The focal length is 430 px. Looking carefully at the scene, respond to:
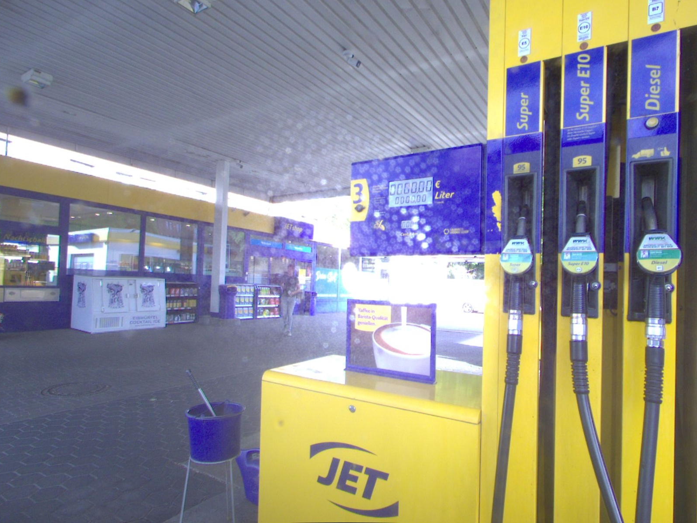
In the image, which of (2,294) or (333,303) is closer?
(2,294)

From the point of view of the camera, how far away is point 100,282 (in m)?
9.49

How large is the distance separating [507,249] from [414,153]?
427mm

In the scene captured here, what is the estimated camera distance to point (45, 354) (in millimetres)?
7082

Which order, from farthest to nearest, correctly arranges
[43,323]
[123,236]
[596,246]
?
[123,236] > [43,323] > [596,246]

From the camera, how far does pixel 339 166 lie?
4.71ft

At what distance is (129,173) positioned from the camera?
160ft

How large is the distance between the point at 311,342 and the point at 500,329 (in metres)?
8.84

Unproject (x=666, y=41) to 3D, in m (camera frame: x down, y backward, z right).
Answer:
(-0.50, -1.03, 0.75)

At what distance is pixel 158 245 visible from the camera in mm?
16614

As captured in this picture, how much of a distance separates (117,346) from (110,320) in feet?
5.56

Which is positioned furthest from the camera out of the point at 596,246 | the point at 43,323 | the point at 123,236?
the point at 123,236

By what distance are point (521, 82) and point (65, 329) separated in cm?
1087

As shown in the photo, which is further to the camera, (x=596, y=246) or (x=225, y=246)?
(x=225, y=246)

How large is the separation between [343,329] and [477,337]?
400 cm

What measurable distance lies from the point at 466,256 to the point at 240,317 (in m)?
12.6

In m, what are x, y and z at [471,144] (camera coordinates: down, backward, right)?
(-0.33, -1.26, 0.36)

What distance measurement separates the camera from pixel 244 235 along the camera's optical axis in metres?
15.9

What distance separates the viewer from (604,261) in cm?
108

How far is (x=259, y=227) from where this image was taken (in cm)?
1479

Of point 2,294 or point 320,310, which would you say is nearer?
point 2,294

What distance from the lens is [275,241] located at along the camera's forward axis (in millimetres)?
18011

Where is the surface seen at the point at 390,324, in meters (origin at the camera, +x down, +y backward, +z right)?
(2.18, -15.45, 1.51)
